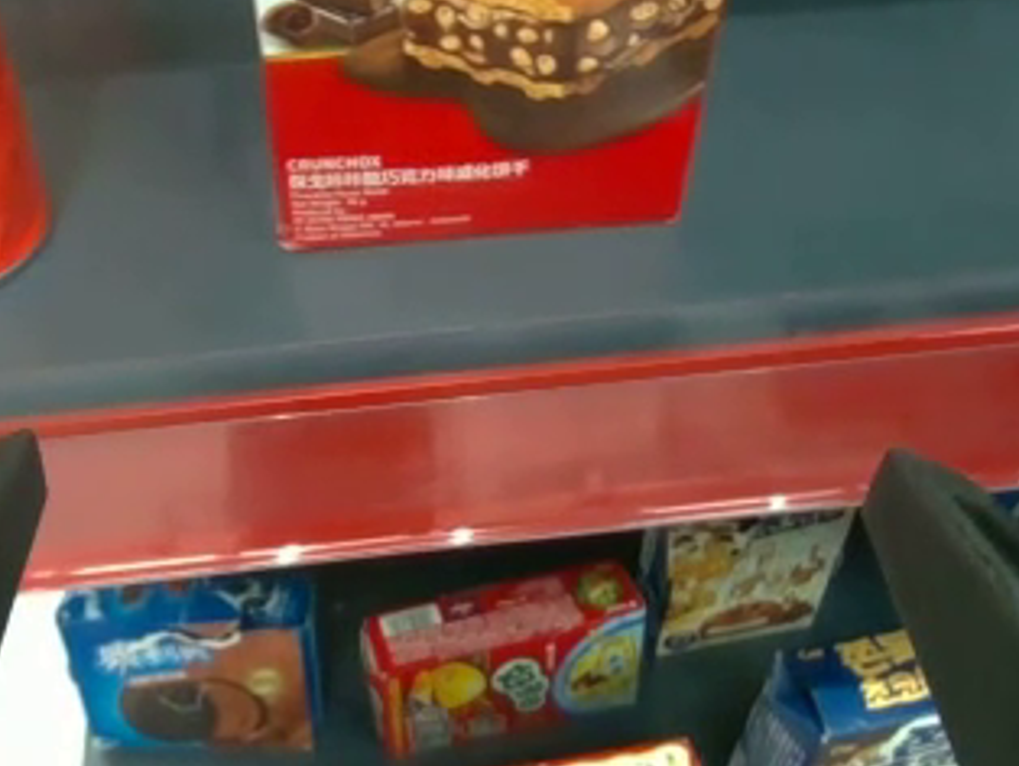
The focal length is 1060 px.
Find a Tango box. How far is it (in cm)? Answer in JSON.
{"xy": [481, 66], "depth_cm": 22.4}
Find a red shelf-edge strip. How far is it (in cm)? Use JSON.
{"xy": [352, 472], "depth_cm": 23.7}
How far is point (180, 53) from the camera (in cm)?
32.8
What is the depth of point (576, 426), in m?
0.235
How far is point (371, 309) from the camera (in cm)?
24.2
